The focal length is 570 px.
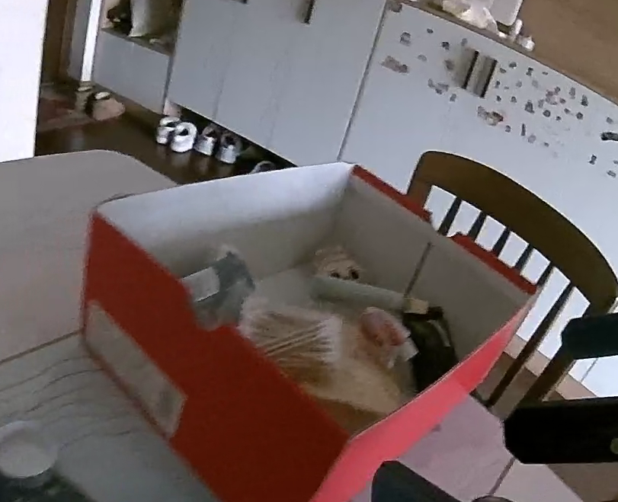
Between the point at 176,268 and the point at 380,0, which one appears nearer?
the point at 176,268

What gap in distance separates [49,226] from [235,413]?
0.312 metres

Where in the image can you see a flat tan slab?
[356, 391]

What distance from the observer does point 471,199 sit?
3.443 feet

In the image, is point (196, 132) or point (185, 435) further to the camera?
point (196, 132)

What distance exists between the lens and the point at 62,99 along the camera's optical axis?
2.881 metres

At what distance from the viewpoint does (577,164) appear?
174.8 centimetres

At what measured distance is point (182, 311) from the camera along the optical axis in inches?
11.56

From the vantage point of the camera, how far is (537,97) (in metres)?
1.773

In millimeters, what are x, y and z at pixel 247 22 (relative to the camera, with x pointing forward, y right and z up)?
(2351, -229, 1006)

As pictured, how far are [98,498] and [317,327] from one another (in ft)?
0.608

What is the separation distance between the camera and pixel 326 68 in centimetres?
220.2

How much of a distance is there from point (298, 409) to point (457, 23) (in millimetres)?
1915

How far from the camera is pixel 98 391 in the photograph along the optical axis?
1.147ft

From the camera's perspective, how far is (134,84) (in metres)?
2.866

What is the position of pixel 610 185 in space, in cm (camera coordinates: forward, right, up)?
(169.6, 101.1, 24.3)

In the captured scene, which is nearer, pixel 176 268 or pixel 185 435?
pixel 185 435

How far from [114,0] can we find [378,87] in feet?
5.647
